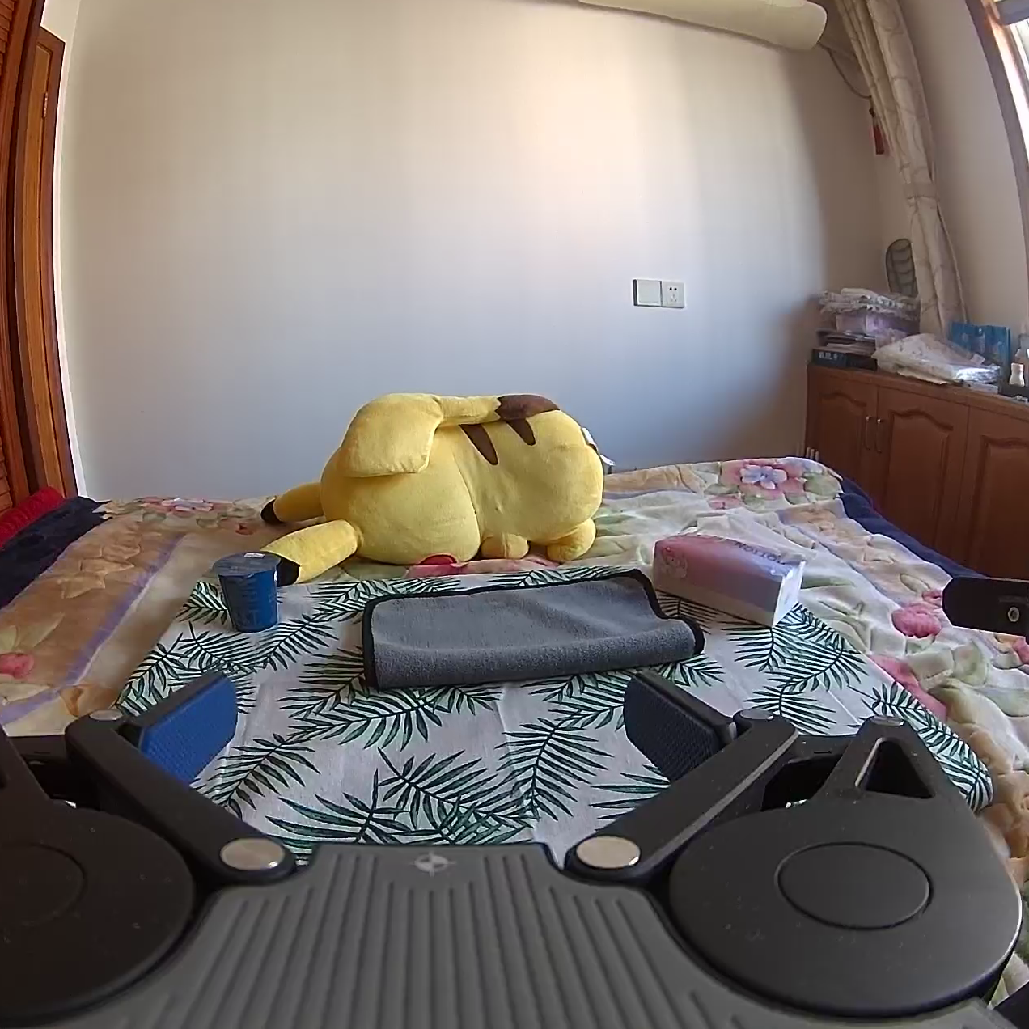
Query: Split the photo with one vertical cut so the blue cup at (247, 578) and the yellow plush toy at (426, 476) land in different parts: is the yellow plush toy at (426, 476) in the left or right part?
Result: right
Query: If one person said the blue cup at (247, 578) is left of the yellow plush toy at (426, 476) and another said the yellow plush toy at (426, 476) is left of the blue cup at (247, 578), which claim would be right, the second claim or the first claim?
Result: the first claim
